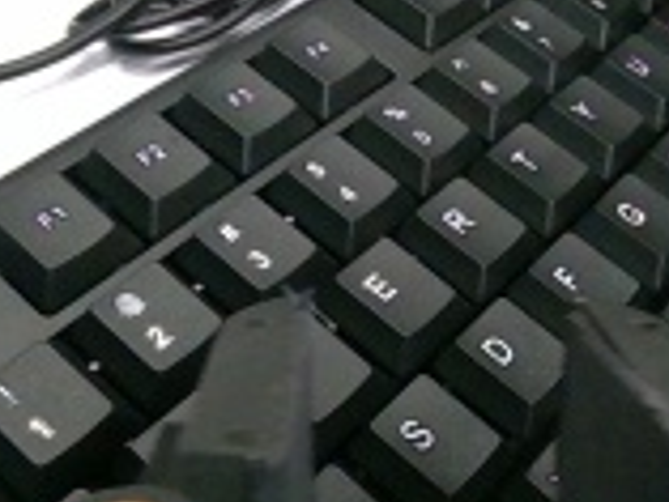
[request] What distance separates pixel (458,214) from the camera (millimetres)?
[reply] around 146 millimetres
[request] Who is nearer to the camera, pixel (449,397) or pixel (649,151)?
[reply] pixel (449,397)
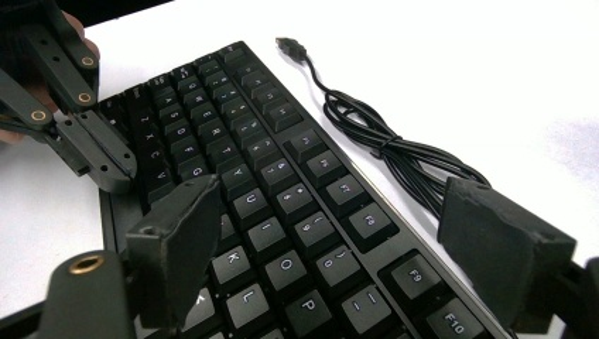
[request] What distance separates the USB plug seen at (288,47) from the camera (millimetres)?
[reply] around 255 millimetres
[request] Who is nearer to the camera, pixel (182,233) or the black keyboard seen at (283,198)?
[reply] pixel (182,233)
